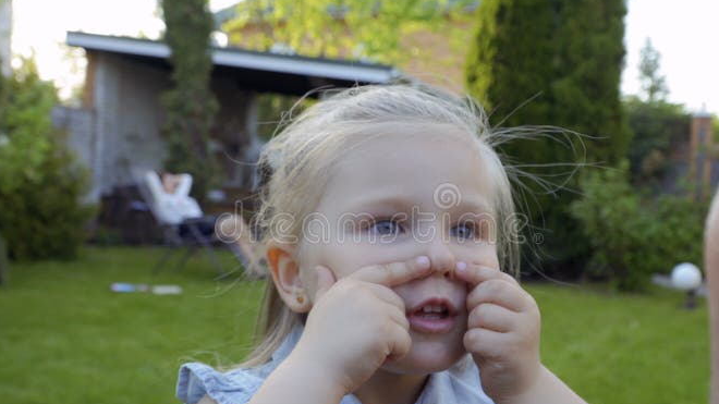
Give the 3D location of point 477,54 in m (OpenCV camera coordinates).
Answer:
(1.55, -1.92, 9.79)

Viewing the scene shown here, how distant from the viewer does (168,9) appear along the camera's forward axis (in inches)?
486

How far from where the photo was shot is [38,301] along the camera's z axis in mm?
6982

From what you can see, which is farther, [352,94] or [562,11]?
[562,11]

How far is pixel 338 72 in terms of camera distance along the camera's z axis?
12.8m

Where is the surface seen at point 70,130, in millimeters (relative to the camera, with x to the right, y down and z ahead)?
(-4611, -1146, 12103)

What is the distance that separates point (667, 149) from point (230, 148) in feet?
29.5

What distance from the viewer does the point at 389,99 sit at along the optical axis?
1576 mm

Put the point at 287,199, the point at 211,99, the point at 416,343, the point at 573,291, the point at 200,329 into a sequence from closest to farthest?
the point at 416,343
the point at 287,199
the point at 200,329
the point at 573,291
the point at 211,99

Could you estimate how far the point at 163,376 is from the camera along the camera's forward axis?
4.70m

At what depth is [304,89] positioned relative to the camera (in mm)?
16667

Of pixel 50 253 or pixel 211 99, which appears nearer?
pixel 50 253

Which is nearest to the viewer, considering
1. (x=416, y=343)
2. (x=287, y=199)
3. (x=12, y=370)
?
(x=416, y=343)

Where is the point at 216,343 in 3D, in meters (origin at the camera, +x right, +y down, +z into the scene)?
(-0.93, 0.92, 4.88)

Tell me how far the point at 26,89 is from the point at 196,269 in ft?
10.8

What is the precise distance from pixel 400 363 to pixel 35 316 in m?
5.83

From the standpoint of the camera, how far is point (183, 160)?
41.1 feet

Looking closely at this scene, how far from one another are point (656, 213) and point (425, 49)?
54.6ft

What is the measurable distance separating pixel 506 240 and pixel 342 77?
1155 centimetres

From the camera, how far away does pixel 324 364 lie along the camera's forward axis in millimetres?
1175

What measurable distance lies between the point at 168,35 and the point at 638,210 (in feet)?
25.8

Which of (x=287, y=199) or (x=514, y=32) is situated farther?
(x=514, y=32)

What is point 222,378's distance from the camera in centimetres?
150
